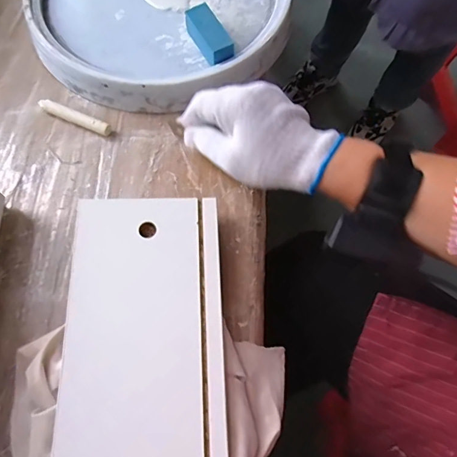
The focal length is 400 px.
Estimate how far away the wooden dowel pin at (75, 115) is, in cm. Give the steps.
Edge pixels: (38, 102), (112, 132)
Physical size ≈ 8.0 cm
Size in pixels = sqrt((112 - 38)^2 + (132 - 102)^2) = 80 px
Distance = focal length * physical size / size in pixels = 400 * 8.0 / 80 = 40.0 cm
